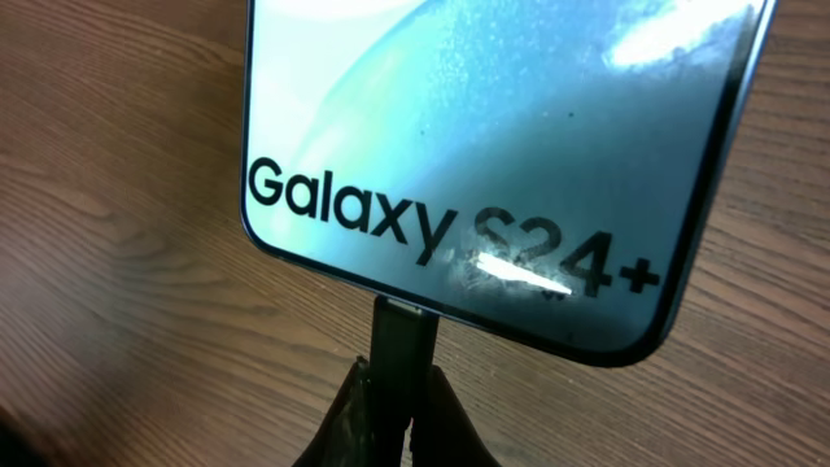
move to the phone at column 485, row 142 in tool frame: Right: 11mm, up: 57mm, back: 10mm
